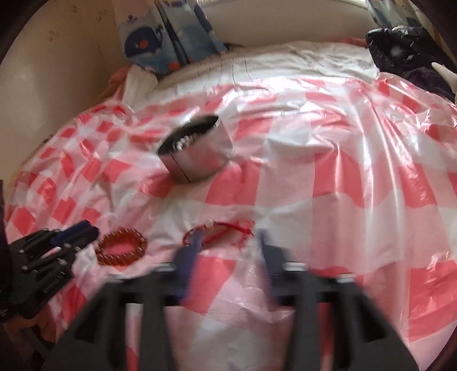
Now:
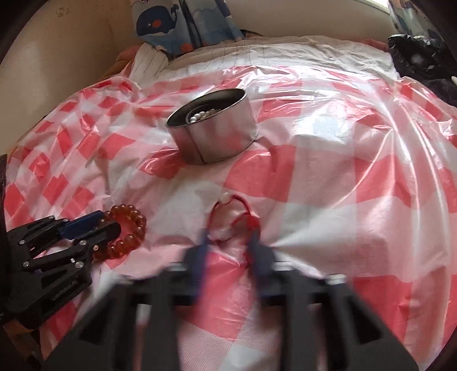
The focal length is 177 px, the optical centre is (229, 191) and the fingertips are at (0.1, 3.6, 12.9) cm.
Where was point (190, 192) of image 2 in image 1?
[179, 208]
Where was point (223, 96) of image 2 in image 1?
[201, 123]
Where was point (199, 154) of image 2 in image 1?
[185, 175]
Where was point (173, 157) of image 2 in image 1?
[165, 179]
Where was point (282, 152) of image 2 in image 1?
[251, 166]
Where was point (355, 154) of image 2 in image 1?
[315, 163]
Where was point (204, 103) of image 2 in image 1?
[187, 129]
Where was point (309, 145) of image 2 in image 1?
[274, 158]
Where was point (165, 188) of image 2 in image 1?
[160, 205]
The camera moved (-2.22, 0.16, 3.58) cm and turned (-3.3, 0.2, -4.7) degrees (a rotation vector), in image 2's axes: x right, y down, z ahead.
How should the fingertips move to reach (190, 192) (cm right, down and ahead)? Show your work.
Same point in image 1: (179, 208)
Lens distortion: too large to triangulate
Estimated depth ≈ 15.4 cm
Right of the camera = (x - centre x) · depth / focal length = (190 - 229) · 15.4 / 177 = -3.4 cm
Down from the camera = (y - centre y) · depth / focal length = (192 - 191) · 15.4 / 177 = 0.1 cm
From the fingertips = (right, down, depth) - fingertips = (-3.4, 0.1, 15.4) - (0.1, 3.6, 12.9) = (-3.5, -3.5, 2.5) cm
Between the fingers? no
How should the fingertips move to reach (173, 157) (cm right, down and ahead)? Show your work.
Same point in image 1: (165, 179)
Lens distortion: small
Without the rotation = (165, 179) rotated by (3.3, -0.2, 4.7) degrees = (166, 163)
Shift in x = 166 - 173 = -7 px, too small to triangulate
Estimated depth ≈ 19.8 cm
Right of the camera ≈ -6.7 cm
Down from the camera ≈ -4.0 cm
From the fingertips = (right, down, depth) - fingertips = (-6.7, -4.0, 19.8) - (0.1, 3.6, 12.9) = (-6.8, -7.6, 6.9) cm
Between the fingers? no
